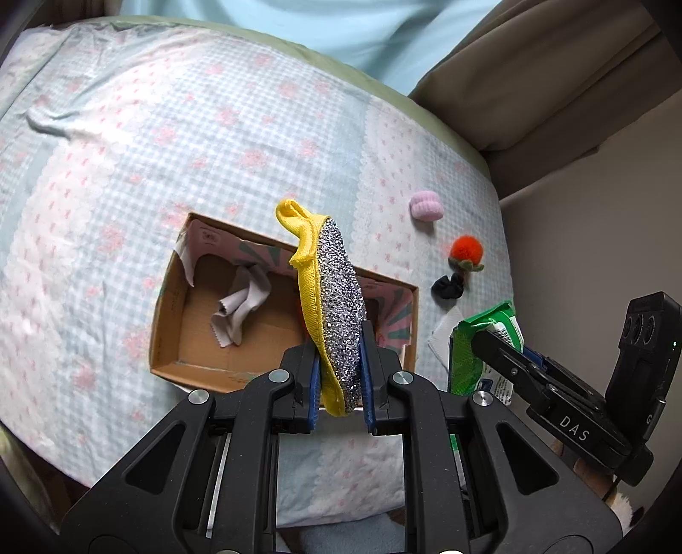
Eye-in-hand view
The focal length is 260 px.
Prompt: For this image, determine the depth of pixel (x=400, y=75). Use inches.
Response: Around 30.4 inches

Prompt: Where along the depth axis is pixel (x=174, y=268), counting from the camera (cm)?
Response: Around 23.4 centimetres

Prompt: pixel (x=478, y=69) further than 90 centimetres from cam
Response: No

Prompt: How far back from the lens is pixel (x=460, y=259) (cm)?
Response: Around 52.9 centimetres

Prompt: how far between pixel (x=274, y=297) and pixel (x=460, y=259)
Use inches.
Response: Around 15.5 inches

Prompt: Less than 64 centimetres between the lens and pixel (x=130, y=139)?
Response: Yes

